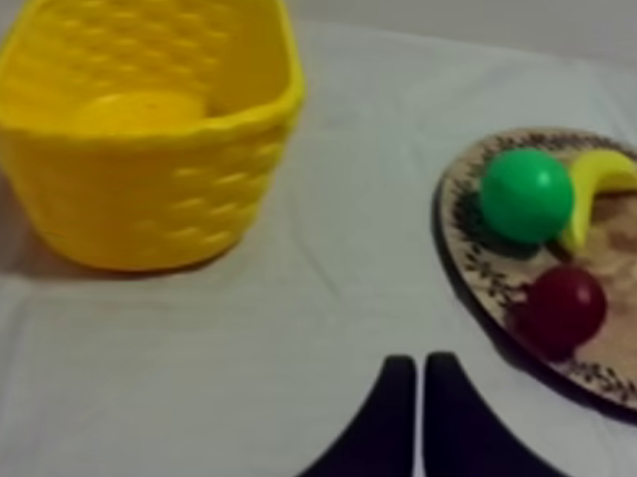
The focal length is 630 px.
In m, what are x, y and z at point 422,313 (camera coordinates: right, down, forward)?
(0.063, 0.046, 0.377)

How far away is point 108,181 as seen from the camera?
0.303 meters

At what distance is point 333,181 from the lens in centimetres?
47.0

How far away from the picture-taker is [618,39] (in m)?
0.720

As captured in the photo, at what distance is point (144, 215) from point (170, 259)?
44 mm

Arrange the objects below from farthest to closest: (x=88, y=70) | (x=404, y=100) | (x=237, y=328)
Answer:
(x=404, y=100) → (x=88, y=70) → (x=237, y=328)

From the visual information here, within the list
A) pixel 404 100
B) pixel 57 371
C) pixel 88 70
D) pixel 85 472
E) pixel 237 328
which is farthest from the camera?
pixel 404 100

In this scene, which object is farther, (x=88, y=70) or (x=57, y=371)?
(x=88, y=70)

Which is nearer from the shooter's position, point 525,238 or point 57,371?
point 57,371

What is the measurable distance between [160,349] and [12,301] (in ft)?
0.328

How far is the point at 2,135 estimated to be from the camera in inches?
11.30

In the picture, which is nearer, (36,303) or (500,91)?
(36,303)

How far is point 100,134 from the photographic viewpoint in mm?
283

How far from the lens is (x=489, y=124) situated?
1.846 ft

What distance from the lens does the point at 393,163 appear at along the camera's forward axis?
1.632ft

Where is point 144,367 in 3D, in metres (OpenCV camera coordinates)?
(-0.095, 0.069, 0.326)

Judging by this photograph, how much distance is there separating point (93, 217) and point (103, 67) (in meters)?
0.201

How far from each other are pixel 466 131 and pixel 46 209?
1.211 ft

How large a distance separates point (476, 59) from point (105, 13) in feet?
1.357

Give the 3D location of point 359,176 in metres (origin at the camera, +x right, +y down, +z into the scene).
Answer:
(0.031, -0.047, 0.479)

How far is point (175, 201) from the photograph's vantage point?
1.068 ft

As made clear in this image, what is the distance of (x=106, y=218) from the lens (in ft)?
1.065

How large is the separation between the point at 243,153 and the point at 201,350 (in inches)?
4.29
